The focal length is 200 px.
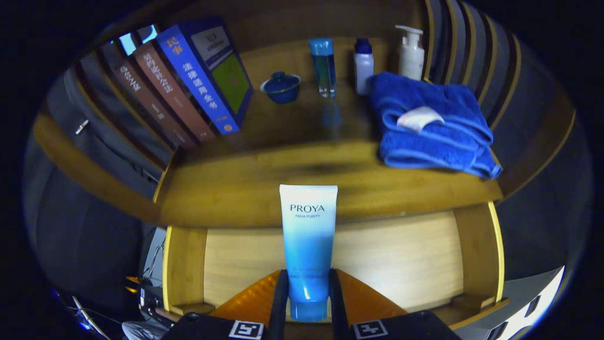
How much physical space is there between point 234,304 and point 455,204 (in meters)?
0.25

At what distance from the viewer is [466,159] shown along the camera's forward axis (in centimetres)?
17.5

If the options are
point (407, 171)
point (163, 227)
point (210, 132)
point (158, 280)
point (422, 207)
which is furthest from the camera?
point (158, 280)

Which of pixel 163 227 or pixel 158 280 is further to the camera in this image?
pixel 158 280

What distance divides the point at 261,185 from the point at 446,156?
23.3 centimetres

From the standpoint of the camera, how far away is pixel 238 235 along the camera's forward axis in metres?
0.32

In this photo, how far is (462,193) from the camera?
18.6 centimetres

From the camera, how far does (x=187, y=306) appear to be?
19.4cm

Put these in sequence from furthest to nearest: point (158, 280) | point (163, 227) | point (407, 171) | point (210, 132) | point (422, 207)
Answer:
1. point (158, 280)
2. point (210, 132)
3. point (163, 227)
4. point (407, 171)
5. point (422, 207)

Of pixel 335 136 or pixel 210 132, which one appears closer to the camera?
pixel 335 136

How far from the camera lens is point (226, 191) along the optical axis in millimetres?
256

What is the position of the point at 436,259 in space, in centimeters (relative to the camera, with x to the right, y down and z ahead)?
(21.3, 15.4, 22.6)

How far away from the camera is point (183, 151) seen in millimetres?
333

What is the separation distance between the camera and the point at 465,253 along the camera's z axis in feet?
0.68

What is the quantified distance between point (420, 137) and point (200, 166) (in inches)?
12.58

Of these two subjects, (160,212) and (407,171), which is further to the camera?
(160,212)

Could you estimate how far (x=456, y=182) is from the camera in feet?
0.65

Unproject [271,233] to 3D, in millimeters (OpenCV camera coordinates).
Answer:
(-52, 120, 308)

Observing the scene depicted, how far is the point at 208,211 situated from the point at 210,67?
0.24 meters

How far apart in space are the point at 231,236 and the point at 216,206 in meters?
0.11

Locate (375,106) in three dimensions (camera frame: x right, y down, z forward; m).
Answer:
(0.087, -0.092, 0.217)

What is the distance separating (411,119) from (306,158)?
14.5 centimetres

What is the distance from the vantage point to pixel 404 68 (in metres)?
0.28
